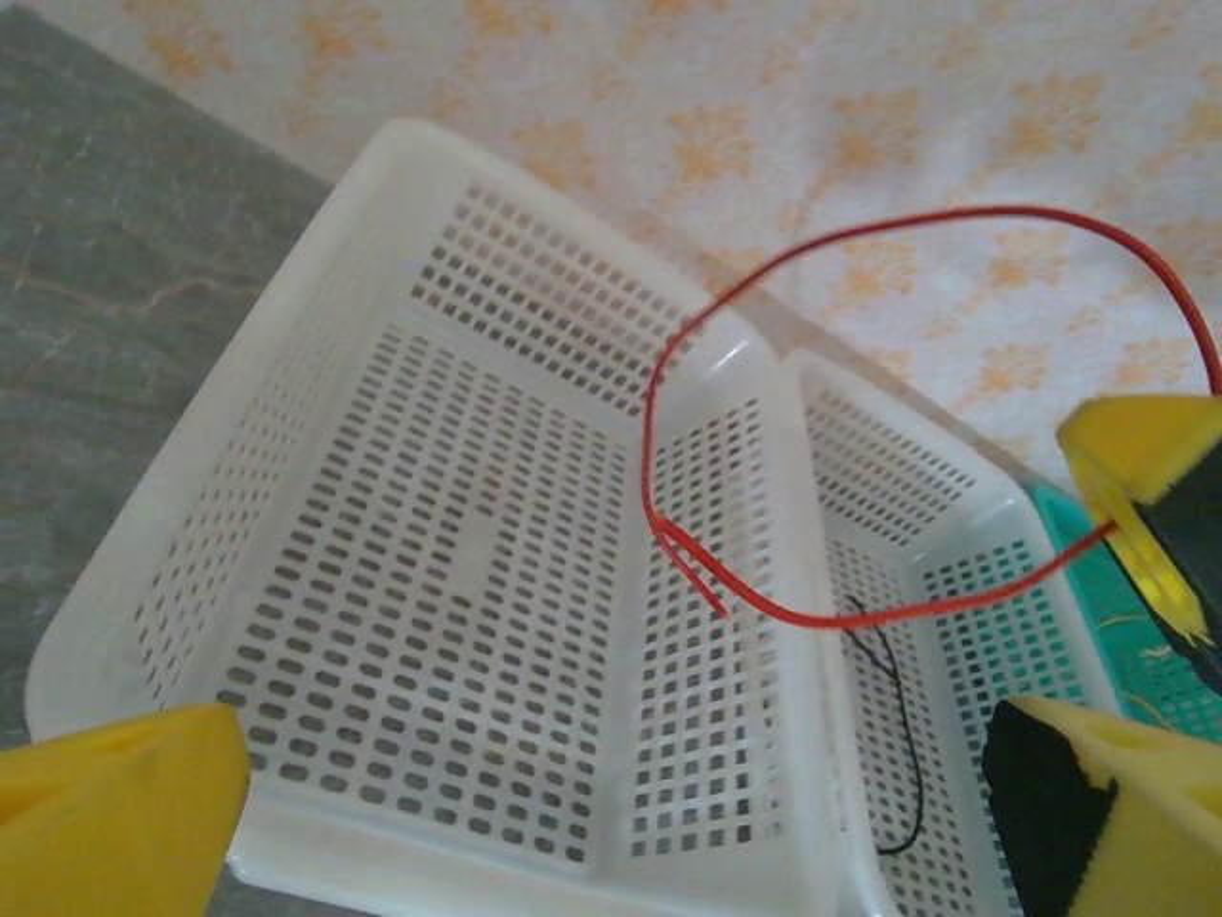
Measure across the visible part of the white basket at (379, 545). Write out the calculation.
Physical size ≈ 27.1 cm
Opposite edges: (193, 401), (831, 817)
Size in the image = √((831 - 193)² + (817 - 401)²) = 762 px
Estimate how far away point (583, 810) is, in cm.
34.4
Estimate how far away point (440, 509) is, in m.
0.385
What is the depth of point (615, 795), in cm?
35.0
